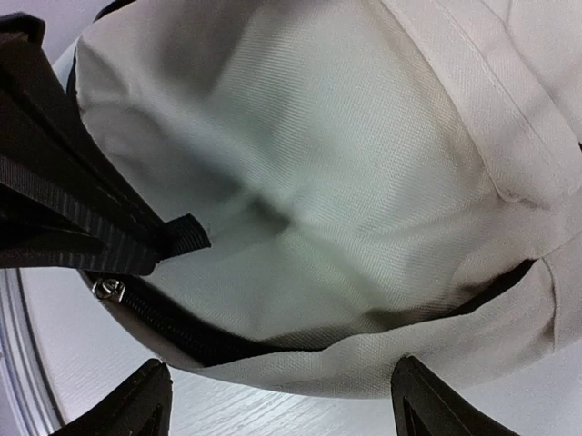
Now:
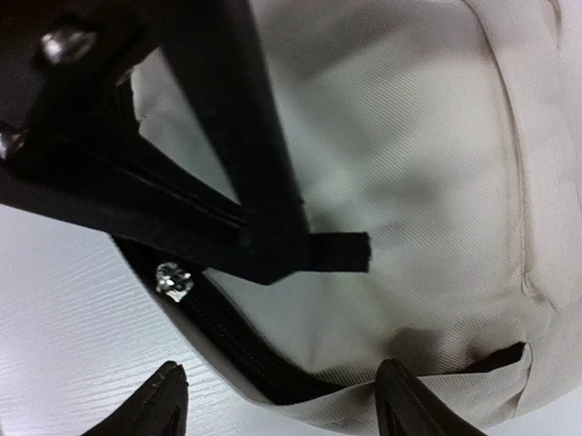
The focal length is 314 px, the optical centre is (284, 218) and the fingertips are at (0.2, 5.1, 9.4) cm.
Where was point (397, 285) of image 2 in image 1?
[334, 231]
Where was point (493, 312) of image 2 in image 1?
[469, 232]
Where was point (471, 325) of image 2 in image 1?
[446, 256]
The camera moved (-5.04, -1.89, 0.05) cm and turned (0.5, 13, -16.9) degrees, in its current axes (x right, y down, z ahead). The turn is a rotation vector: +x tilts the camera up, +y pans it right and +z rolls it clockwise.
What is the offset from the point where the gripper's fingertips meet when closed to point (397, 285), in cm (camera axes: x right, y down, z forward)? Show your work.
Match in image 1: (334, 231)
Lens distortion: small
Corrected for the turn = (334, 231) rotated by (-0.5, -13, 16.9) degrees = (257, 237)
Disparity in x = 257 - 397 = -140 px
Pixels from centre = 257 - 284 = -27 px
Depth = (focal length * move right - pixels from centre * move ahead) / disparity = (314 * (-5.04) - (-27) * 0.05) / (-140) = (-1582.56 - (-1.35)) / (-140) = -1581.21 / (-140) = 11.3 cm
Right of the camera ≈ 4.3 cm
Down from the camera ≈ 2.6 cm
From the fingertips = (right, down, depth) - fingertips = (4.3, 2.6, 11.3) - (0.2, 5.1, 9.4) = (4.1, -2.5, 1.9) cm
Between the fingers? no
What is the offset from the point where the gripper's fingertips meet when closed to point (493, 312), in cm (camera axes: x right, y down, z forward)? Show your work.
Match in image 1: (469, 232)
Lens distortion: too large to triangulate
Depth by eye ≈ 11.2 cm
Right of the camera ≈ 9.1 cm
Down from the camera ≈ 4.1 cm
From the fingertips = (right, down, depth) - fingertips = (9.1, 4.1, 11.2) - (0.2, 5.1, 9.4) = (8.9, -1.0, 1.8) cm
Between the fingers? no
